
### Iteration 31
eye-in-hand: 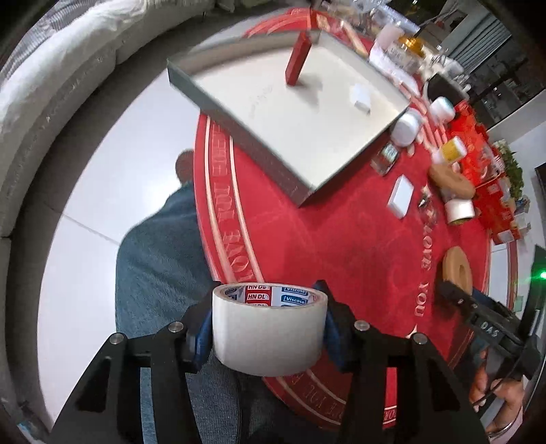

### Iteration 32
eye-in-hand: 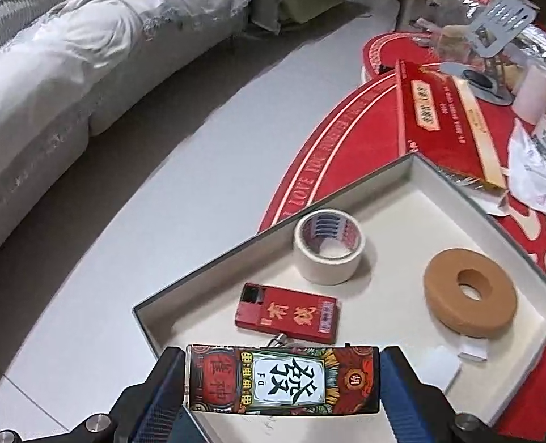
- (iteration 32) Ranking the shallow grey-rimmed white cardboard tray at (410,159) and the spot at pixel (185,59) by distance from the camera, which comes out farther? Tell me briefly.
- The spot at pixel (185,59), it's more distant.
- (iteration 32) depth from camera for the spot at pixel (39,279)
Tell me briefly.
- About 72.3 cm.
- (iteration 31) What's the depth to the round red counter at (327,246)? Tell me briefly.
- I'd estimate 17.6 cm.
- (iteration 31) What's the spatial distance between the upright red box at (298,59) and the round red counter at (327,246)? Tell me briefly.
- ~20.1 cm
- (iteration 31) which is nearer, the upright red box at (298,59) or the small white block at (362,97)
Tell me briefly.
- That's the upright red box.
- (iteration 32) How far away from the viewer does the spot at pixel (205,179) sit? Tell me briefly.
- Looks like 94.6 cm.
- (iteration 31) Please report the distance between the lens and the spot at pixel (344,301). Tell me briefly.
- Somewhere near 16.9 cm.
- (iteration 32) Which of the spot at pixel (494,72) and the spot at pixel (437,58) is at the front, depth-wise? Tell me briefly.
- The spot at pixel (494,72) is closest.
